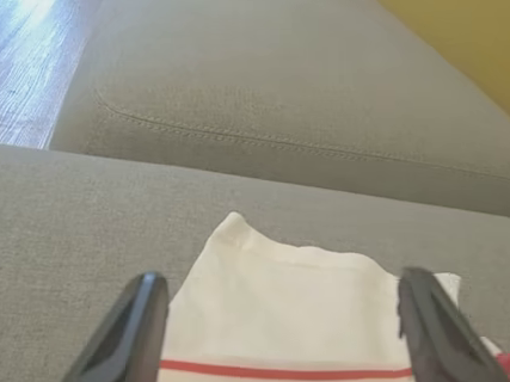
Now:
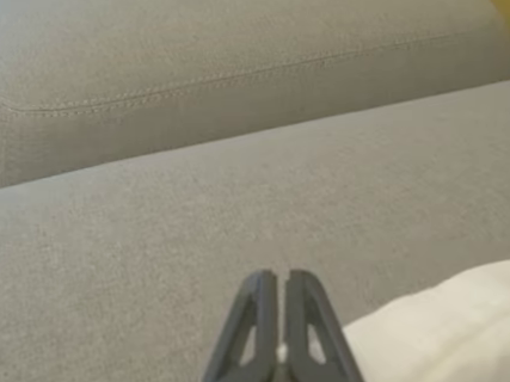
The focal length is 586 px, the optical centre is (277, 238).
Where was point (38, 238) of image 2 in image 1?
[87, 183]
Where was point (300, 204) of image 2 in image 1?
[311, 232]
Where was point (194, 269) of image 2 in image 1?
[200, 241]
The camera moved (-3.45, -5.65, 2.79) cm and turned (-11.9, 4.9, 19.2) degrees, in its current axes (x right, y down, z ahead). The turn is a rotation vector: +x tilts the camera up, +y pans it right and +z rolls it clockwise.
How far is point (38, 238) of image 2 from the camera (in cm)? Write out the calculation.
Match in image 1: (87, 183)
Lens distortion: small
With the camera's turn undone = (87, 183) rotated by (11.9, -4.9, -19.2) degrees = (-5, 134)
Shift in y = 134 - 238 = -104 px
Pixels from centre = 134 - 238 = -104 px
Depth = (focal length * move down - pixels from centre * move ahead) / shift = (586 * (-5.65) - (-104) * 2.79) / (-104) = (-3310.9 - (-290.16)) / (-104) = -3020.74 / (-104) = 29.0 cm
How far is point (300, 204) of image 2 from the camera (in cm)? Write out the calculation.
Match in image 1: (311, 232)
Lens distortion: small
With the camera's turn undone = (311, 232) rotated by (11.9, -4.9, -19.2) degrees = (237, 108)
Shift in y = 108 - 204 = -96 px
Pixels from centre = 108 - 238 = -130 px
Depth = (focal length * move down - pixels from centre * move ahead) / shift = (586 * (-5.65) - (-130) * 2.79) / (-96) = (-3310.9 - (-362.7)) / (-96) = -2948.2 / (-96) = 30.7 cm
